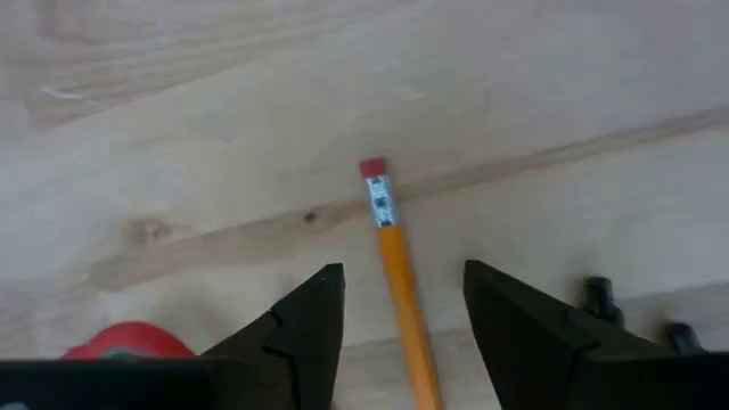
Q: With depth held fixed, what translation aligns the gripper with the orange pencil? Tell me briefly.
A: 0.3 cm to the left and 0.9 cm up, roughly.
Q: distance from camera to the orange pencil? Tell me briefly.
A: It's about 10.6 cm away.
